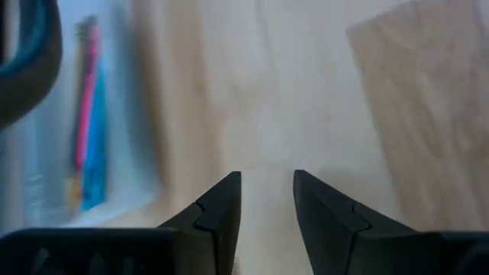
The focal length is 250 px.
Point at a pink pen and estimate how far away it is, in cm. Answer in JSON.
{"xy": [89, 79], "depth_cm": 22.0}
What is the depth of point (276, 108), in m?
0.14
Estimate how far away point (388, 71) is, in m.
0.11
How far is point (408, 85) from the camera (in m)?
0.10
